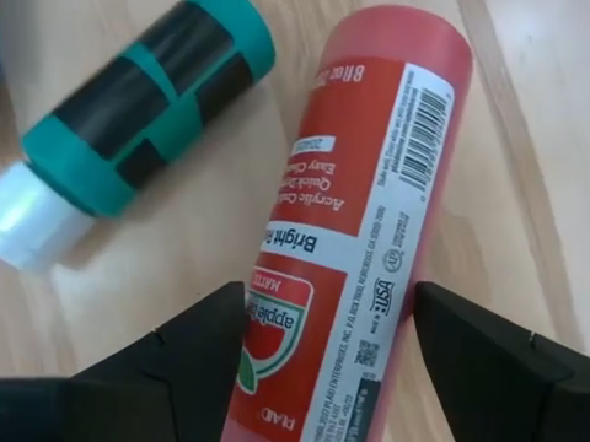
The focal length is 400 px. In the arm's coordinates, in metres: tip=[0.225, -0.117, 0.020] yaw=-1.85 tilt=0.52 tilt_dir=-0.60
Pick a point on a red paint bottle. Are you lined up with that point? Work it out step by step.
Red paint bottle: pixel (360, 209)
Going straight down, the gripper lands at: (338, 294)
Offset right in the image ~ 0.001 m
Offset up in the image ~ 0.021 m
Image right, in the arm's axes = (cos(yaw), sin(yaw)) = (cos(-1.85), sin(-1.85)) = (-0.276, -0.961)
Image up, in the arm's axes = (-sin(yaw), cos(yaw)) = (0.961, -0.276)
Move = offset right * image right + offset up * image up = 0.001 * (-0.276, -0.961) + 0.021 * (0.961, -0.276) = (0.020, -0.007) m
New position = tip + move = (0.225, -0.117) + (0.020, -0.007) = (0.245, -0.124) m
Length of the move = sqrt(0.020**2 + (-0.007)**2) = 0.021 m
Lined up (within 0.02 m)? 0.021 >= 0.02, so no
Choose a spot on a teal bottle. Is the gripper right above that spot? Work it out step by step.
Teal bottle: pixel (128, 123)
Going straight down, the gripper lands at: (338, 294)
Offset right in the image ~ -0.058 m
Offset up in the image ~ 0.045 m
Image right, in the arm's axes = (cos(yaw), sin(yaw)) = (cos(-1.85), sin(-1.85)) = (-0.276, -0.961)
Image up, in the arm's axes = (-sin(yaw), cos(yaw)) = (0.961, -0.276)
Move = offset right * image right + offset up * image up = -0.058 * (-0.276, -0.961) + 0.045 * (0.961, -0.276) = (0.059, 0.043) m
New position = tip + move = (0.225, -0.117) + (0.059, 0.043) = (0.284, -0.074) m
Length of the move = sqrt(0.059**2 + 0.043**2) = 0.073 m
Lined up (within 0.02 m)? 0.073 >= 0.02, so no
